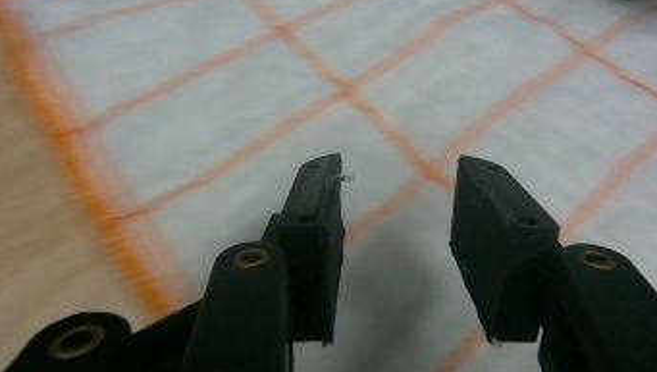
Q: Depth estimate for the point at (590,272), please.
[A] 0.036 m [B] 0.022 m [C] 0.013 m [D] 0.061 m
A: D
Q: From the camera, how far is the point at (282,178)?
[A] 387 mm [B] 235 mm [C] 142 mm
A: C
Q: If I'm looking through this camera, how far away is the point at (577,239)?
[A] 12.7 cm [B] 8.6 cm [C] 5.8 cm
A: A
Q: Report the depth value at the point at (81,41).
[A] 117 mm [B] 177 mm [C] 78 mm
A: B
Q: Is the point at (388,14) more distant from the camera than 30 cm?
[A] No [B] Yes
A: A
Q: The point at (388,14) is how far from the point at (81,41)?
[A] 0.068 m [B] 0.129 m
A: B
